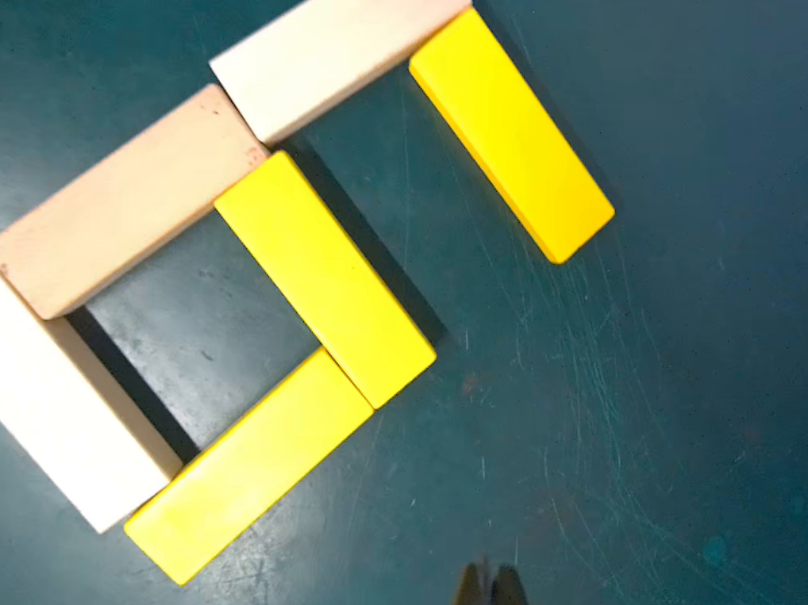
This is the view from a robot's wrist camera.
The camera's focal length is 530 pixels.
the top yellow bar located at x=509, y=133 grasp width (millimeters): 32
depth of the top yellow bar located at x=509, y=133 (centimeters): 20
